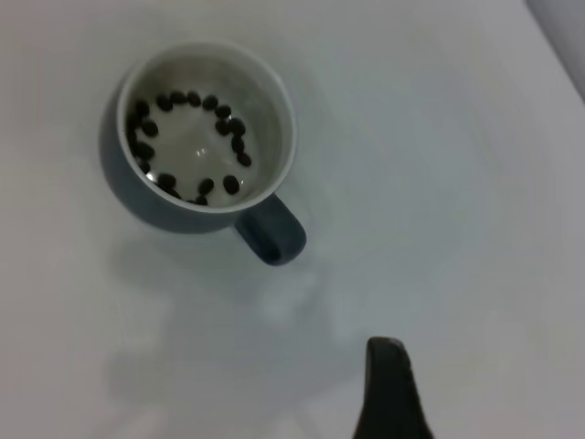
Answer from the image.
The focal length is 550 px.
direct distance the cup at (x=137, y=205)–pixel (x=115, y=50): 9.2 centimetres.
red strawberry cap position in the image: Can't see any red strawberry cap.
distance camera to pixel (x=213, y=293): 33.8 centimetres.
farther item, pixel (x=291, y=93) vs pixel (x=26, y=109): Pixel (x=291, y=93).
